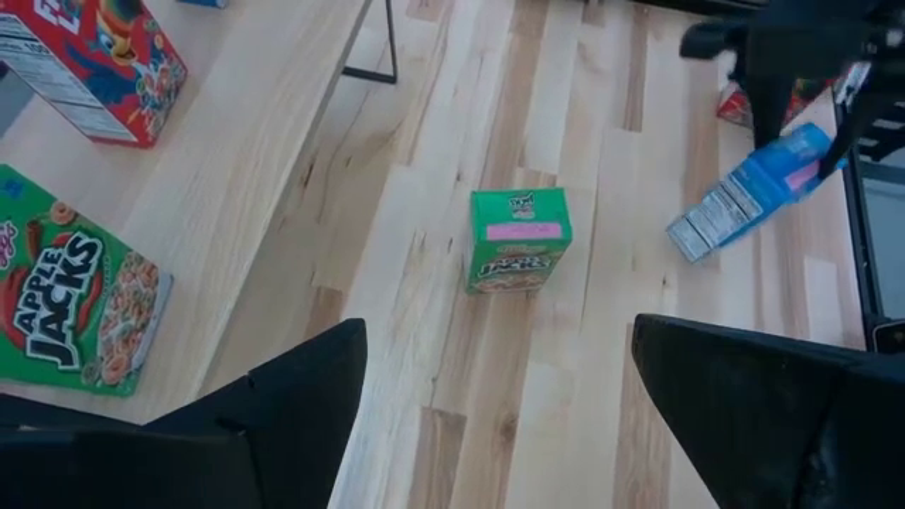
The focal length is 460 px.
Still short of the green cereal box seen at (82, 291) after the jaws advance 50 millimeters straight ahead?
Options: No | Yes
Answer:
Yes
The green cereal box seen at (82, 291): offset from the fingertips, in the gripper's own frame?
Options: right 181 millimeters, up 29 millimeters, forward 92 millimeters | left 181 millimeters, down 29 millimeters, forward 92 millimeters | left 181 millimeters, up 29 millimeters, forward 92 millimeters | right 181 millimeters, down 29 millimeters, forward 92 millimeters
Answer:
left 181 millimeters, down 29 millimeters, forward 92 millimeters
